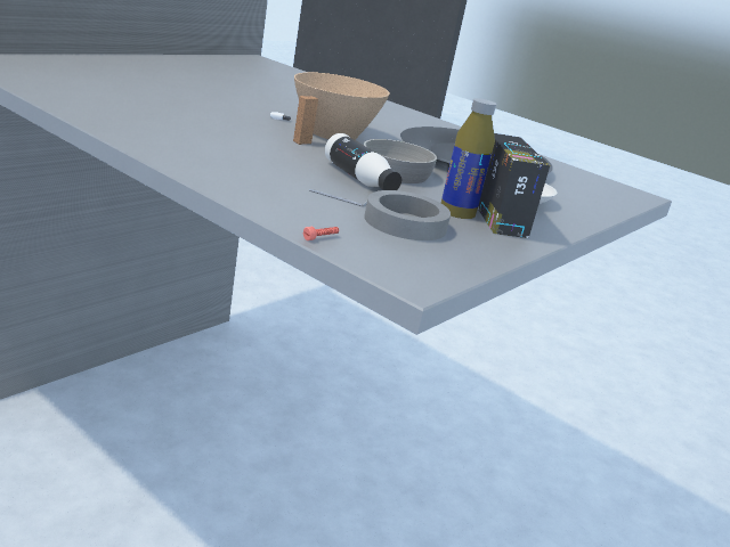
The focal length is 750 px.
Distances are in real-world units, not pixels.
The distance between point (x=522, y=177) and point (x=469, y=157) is 7 centimetres.
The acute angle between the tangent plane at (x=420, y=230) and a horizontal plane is 90°.
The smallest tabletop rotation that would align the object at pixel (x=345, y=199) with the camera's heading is 75°.
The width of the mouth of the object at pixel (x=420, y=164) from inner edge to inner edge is 10 centimetres.
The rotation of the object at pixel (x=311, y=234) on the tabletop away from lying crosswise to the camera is 39°.
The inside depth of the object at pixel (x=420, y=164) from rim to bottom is 3 centimetres.
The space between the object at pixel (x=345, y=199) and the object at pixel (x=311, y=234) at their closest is 11 centimetres.
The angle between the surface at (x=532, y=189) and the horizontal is 90°.
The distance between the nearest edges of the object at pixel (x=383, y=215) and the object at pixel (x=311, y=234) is 6 centimetres.
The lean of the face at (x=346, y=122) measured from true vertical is 28°.
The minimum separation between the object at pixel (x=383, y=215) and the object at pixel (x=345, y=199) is 1 centimetre.
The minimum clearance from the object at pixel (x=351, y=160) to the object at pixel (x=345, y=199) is 3 centimetres.
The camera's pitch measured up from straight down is 66°.
